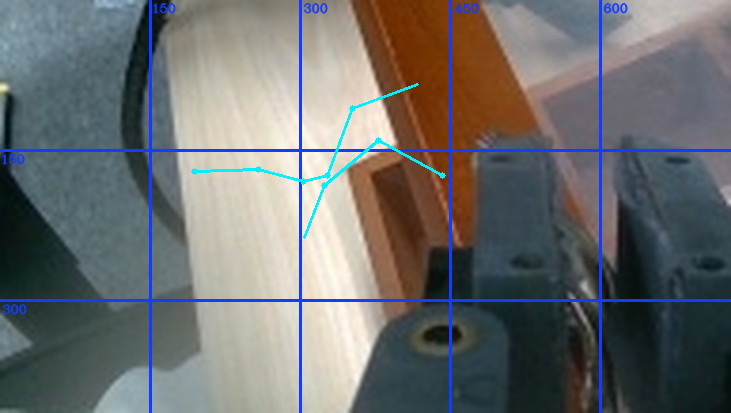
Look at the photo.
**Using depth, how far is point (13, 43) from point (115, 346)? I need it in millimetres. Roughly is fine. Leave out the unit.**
1335

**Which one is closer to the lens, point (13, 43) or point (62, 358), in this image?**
point (62, 358)

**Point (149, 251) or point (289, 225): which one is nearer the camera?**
point (289, 225)

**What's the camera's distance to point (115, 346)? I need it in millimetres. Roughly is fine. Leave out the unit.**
518

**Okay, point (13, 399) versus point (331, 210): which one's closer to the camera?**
point (331, 210)

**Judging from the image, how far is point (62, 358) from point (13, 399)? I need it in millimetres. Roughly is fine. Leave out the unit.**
35

